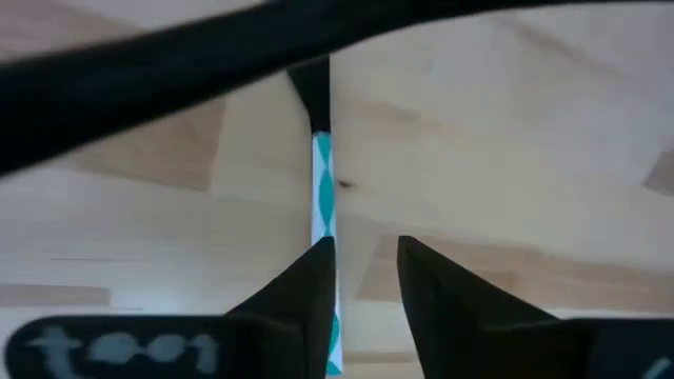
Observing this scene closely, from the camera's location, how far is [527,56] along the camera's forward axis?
0.137 metres

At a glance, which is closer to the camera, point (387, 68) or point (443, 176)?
point (387, 68)

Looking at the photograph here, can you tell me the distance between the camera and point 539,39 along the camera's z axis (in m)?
0.136

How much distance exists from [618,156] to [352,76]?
0.160 meters

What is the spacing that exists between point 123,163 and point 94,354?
8.8cm

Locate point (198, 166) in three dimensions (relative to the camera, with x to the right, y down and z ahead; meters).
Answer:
(-0.048, -0.009, 0.115)

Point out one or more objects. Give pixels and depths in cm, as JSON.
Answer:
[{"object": "knife", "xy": [320, 195], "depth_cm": 12.8}]

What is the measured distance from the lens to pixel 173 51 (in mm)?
91

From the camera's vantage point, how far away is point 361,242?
0.492ft

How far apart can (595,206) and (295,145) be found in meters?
0.179

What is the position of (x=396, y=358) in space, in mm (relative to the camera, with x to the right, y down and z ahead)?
(33, 95, 194)

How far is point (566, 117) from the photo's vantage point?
15.7 centimetres

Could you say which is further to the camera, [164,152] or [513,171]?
[513,171]

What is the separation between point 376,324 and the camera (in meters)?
0.176

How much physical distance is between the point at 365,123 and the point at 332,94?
17 mm

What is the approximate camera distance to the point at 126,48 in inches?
3.58

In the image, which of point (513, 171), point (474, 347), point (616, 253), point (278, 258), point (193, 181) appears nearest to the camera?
point (474, 347)

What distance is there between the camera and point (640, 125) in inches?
6.93
